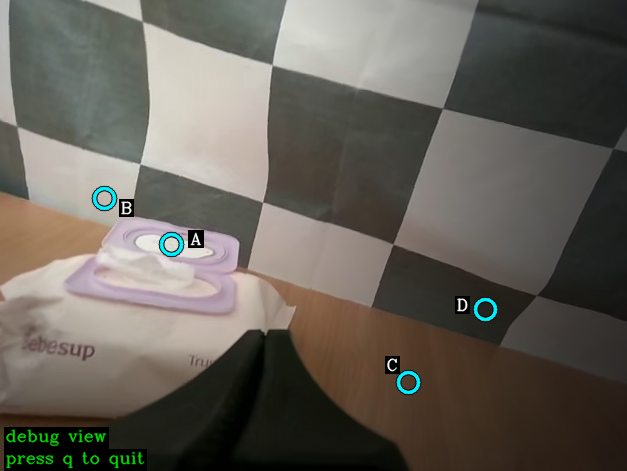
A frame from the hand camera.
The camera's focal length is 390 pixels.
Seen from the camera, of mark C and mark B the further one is mark B.
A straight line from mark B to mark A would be 7.5 inches long.
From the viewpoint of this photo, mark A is 13.8 inches away.
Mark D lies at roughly 17.3 inches from the camera.
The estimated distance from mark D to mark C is 5.6 inches.
